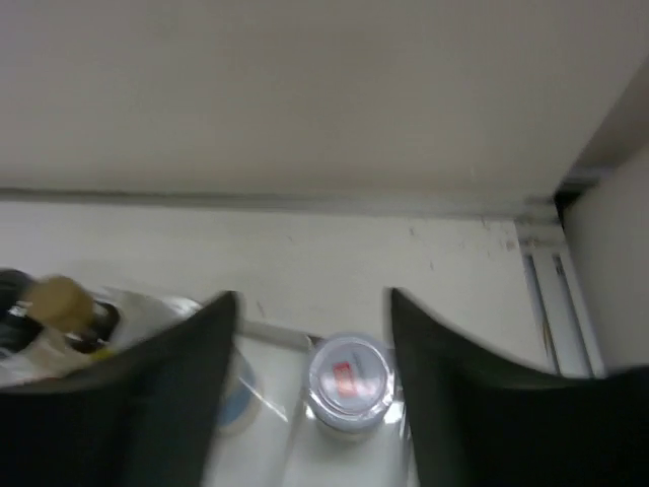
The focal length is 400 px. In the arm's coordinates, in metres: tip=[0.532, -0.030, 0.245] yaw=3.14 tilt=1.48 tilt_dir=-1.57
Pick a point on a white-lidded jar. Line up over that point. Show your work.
White-lidded jar: pixel (347, 384)
Where the gripper would land: (325, 388)
Gap right in the picture ~ 0.014 m
Gap up in the picture ~ 0.002 m
Picture right, in the arm's axes = (cos(yaw), sin(yaw)) = (cos(3.14), sin(3.14)) = (-1.000, 0.002)
Picture up, in the arm's axes = (-sin(yaw), cos(yaw)) = (-0.002, -1.000)
Move = gap right * picture right + gap up * picture up = 0.014 * (-1.000, 0.002) + 0.002 * (-0.002, -1.000) = (-0.014, -0.002) m
New position = tip + move = (0.532, -0.030) + (-0.014, -0.002) = (0.518, -0.032) m
Length of the move = sqrt((-0.014)**2 + (-0.002)**2) = 0.014 m
Lined up before moving (within 0.02 m)? 0.014 < 0.02, so yes
